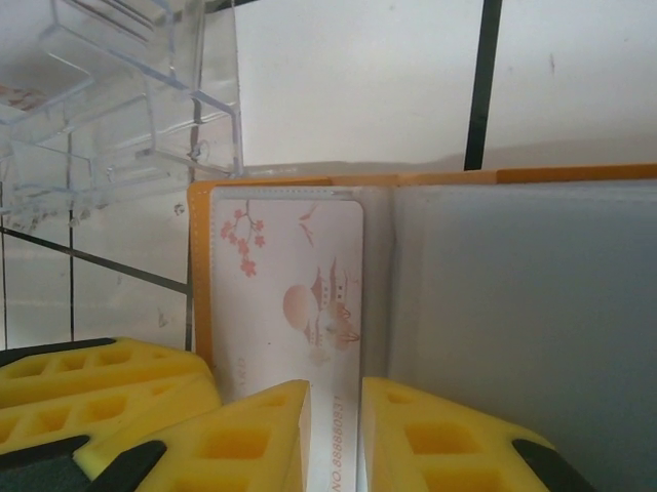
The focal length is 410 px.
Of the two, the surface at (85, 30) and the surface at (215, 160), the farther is the surface at (215, 160).
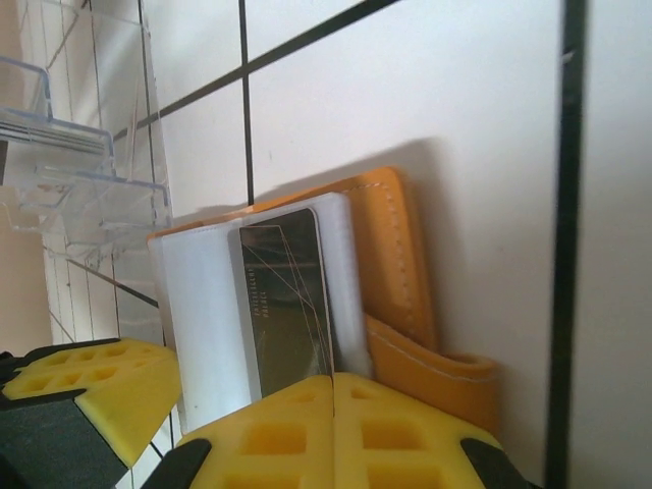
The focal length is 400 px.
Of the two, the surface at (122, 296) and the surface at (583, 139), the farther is the surface at (122, 296).
